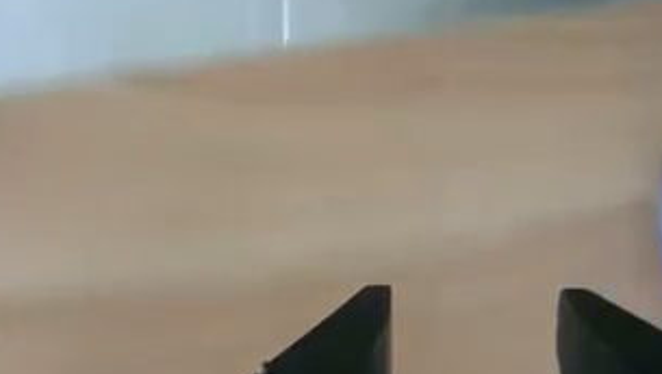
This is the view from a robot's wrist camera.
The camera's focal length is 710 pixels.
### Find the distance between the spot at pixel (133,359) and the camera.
304 millimetres

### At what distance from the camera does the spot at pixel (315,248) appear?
306 millimetres

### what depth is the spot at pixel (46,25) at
401 millimetres

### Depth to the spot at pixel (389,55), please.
317 millimetres

